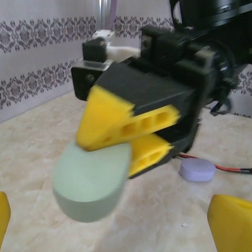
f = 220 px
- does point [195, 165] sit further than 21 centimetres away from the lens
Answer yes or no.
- yes
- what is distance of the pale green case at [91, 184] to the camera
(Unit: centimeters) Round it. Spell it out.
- eleven centimetres
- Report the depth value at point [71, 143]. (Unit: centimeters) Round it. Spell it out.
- thirteen centimetres
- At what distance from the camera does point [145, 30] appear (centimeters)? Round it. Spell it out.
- seventeen centimetres
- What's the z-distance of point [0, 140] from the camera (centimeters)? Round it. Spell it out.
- forty-seven centimetres
